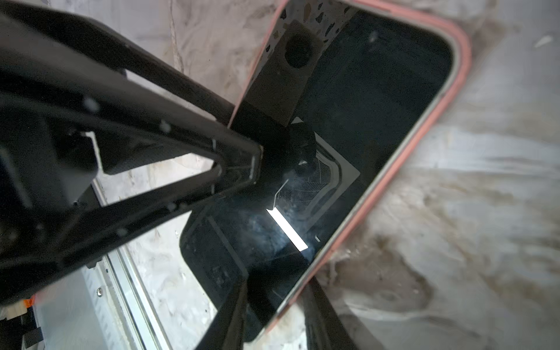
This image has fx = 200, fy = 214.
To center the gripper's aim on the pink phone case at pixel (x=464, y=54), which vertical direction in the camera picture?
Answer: Direction: up.
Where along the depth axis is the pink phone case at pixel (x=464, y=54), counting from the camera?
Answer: About 2.5 inches from the camera.
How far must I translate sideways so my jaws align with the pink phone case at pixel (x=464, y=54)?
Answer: Maybe 2.5 inches right.
